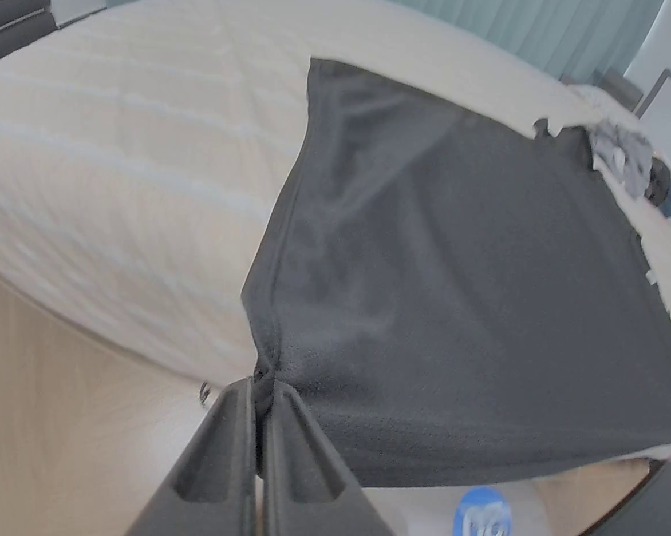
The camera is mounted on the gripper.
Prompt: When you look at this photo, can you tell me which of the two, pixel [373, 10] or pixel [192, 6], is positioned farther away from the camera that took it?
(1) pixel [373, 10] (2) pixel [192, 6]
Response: (1)

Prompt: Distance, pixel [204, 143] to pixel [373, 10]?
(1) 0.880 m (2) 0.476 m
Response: (1)

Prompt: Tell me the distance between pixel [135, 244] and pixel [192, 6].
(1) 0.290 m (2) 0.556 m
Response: (2)

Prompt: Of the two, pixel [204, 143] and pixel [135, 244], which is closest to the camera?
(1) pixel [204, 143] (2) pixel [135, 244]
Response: (2)

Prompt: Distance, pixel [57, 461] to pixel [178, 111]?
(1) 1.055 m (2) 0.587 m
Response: (2)

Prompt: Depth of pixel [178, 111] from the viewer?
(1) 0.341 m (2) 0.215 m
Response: (2)

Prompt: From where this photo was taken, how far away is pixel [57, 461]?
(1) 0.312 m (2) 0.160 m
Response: (1)

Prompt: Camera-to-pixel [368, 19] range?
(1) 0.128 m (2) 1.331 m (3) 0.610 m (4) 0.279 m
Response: (3)

